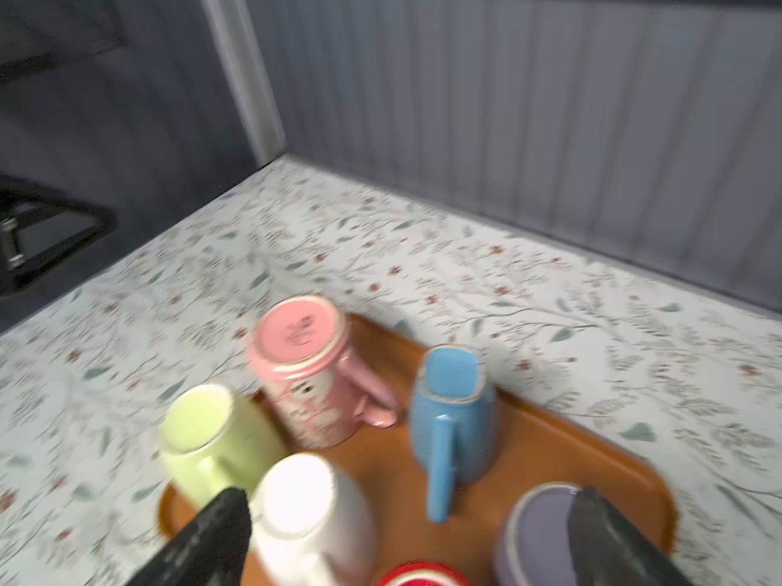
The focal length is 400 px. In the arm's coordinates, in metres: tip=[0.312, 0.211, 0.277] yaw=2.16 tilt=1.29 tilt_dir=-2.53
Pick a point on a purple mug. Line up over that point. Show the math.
Purple mug: at (536, 544)
Going straight down, the gripper lands: below the image
Gap right in the image ≈ 0.068 m
Gap up in the image ≈ 0.040 m
Image right, in the arm's axes = (cos(yaw), sin(yaw)) = (cos(2.16), sin(2.16)) = (-0.556, 0.831)
Image up, in the arm's axes = (-sin(yaw), cos(yaw)) = (-0.831, -0.556)
Move = gap right × image right + gap up × image up = 0.068 × (-0.556, 0.831) + 0.040 × (-0.831, -0.556) = (-0.071, 0.034) m
Goal = tip + move = (0.312, 0.211) + (-0.071, 0.034) = (0.241, 0.245) m
Length of the move = √((-0.071)² + 0.034²) = 0.079 m
Lined up before moving (within 0.02 m)? 0.079 ≥ 0.02, so no
